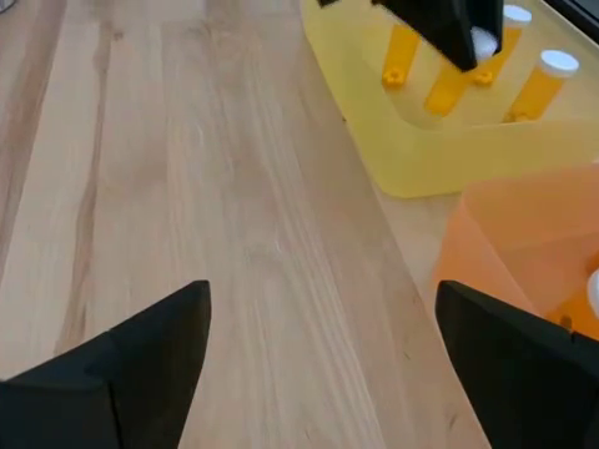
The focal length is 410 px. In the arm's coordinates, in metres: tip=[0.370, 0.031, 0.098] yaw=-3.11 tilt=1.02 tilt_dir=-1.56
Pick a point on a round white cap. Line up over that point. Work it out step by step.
Round white cap: pixel (558, 61)
Spot straight below the gripper: (296, 404)
Offset right in the picture ≈ 0.186 m
Offset up in the picture ≈ 0.215 m
Picture right, in the arm's axes = (cos(yaw), sin(yaw)) = (cos(-3.11), sin(-3.11)) = (-1.000, -0.032)
Picture up, in the arm's axes = (-sin(yaw), cos(yaw)) = (0.032, -1.000)
Move = offset right * picture right + offset up * picture up = 0.186 * (-1.000, -0.032) + 0.215 * (0.032, -1.000) = (-0.179, -0.221) m
New position = tip + move = (0.370, 0.031) + (-0.179, -0.221) = (0.191, -0.190) m
Distance to move = sqrt((-0.179)^2 + (-0.221)^2) = 0.284 m
Lined up already (within 0.02 m)? 0.284 >= 0.02, so no
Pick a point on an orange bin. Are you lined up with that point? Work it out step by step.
Orange bin: pixel (533, 225)
Spot straight below the gripper: (296, 404)
Offset right in the picture ≈ 0.145 m
Offset up in the picture ≈ 0.099 m
Picture right, in the arm's axes = (cos(yaw), sin(yaw)) = (cos(-3.11), sin(-3.11)) = (-1.000, -0.032)
Picture up, in the arm's axes = (-sin(yaw), cos(yaw)) = (0.032, -1.000)
Move = offset right * picture right + offset up * picture up = 0.145 * (-1.000, -0.032) + 0.099 * (0.032, -1.000) = (-0.142, -0.104) m
New position = tip + move = (0.370, 0.031) + (-0.142, -0.104) = (0.228, -0.073) m
Distance to move = sqrt((-0.142)^2 + (-0.104)^2) = 0.176 m
Lined up (within 0.02 m)? 0.176 >= 0.02, so no
